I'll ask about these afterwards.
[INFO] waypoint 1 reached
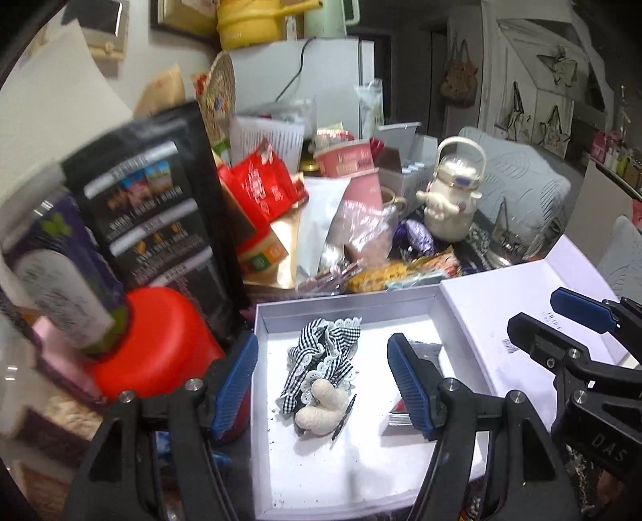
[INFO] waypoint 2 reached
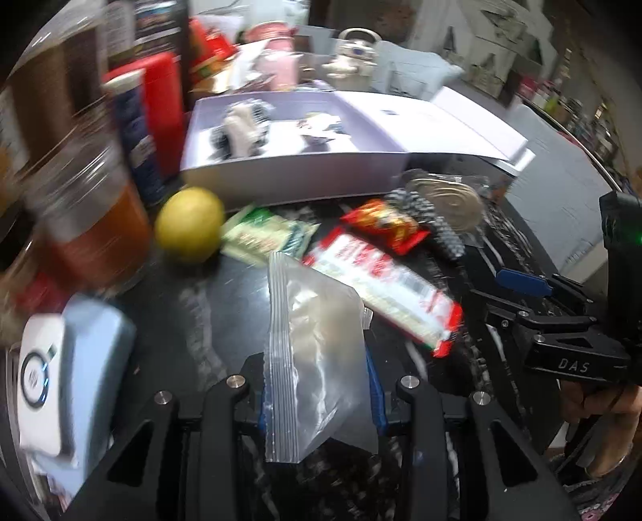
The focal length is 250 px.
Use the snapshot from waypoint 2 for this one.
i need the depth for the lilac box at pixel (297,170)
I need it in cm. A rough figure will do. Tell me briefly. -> Approximately 21 cm.
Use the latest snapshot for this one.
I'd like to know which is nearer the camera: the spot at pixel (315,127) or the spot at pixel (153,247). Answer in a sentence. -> I'd say the spot at pixel (153,247).
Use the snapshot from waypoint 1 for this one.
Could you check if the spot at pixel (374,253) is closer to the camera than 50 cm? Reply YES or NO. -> YES
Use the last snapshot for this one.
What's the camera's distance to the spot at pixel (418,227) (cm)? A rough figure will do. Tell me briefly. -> Roughly 21 cm.
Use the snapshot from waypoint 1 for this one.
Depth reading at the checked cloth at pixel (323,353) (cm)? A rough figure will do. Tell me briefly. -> About 23 cm from the camera.
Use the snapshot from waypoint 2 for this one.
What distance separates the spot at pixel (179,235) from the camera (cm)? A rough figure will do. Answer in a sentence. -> The camera is 15 cm from the spot at pixel (179,235).
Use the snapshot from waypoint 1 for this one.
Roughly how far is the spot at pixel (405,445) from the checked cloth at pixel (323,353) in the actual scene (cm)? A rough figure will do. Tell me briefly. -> Approximately 13 cm.
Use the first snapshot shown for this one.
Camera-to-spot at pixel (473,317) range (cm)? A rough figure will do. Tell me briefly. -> 23 cm.
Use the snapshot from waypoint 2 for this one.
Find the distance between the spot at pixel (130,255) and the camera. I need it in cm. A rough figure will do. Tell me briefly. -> Looks like 15 cm.
